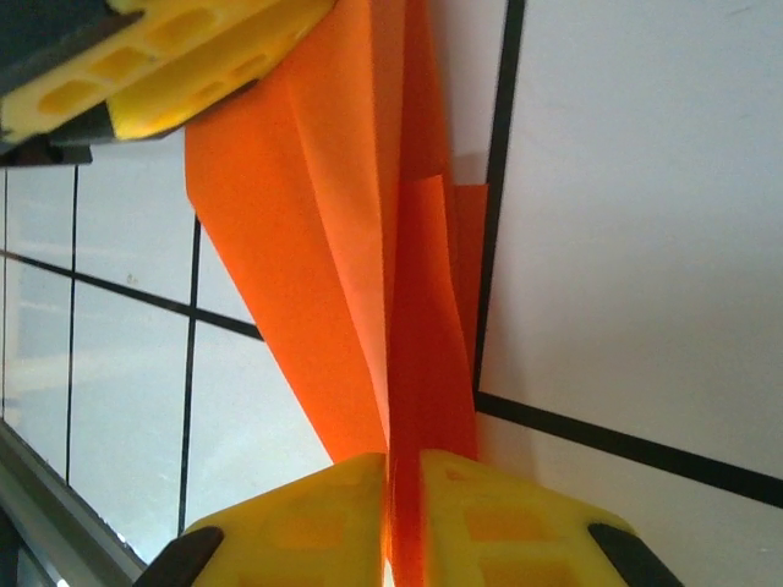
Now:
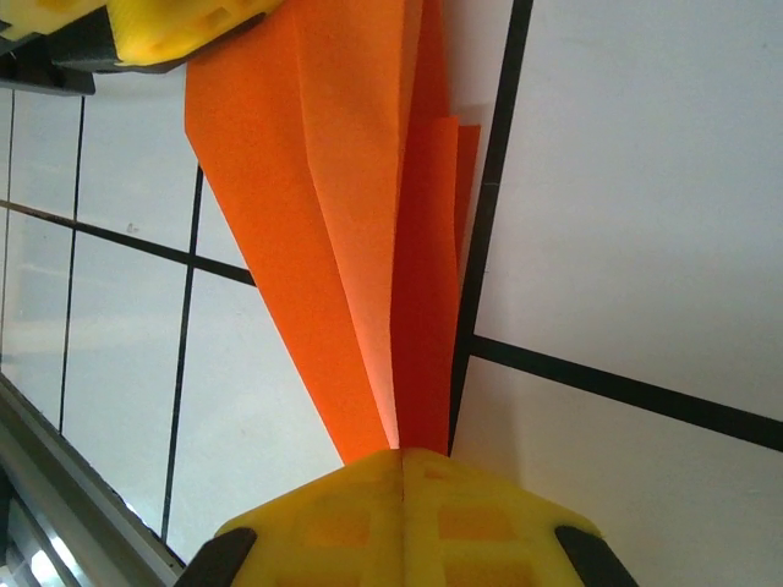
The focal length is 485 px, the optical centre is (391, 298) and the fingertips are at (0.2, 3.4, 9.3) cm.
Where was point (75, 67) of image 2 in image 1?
[73, 145]
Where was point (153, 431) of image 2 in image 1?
[162, 475]
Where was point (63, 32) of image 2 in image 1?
[62, 126]
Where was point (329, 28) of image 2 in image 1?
[323, 85]
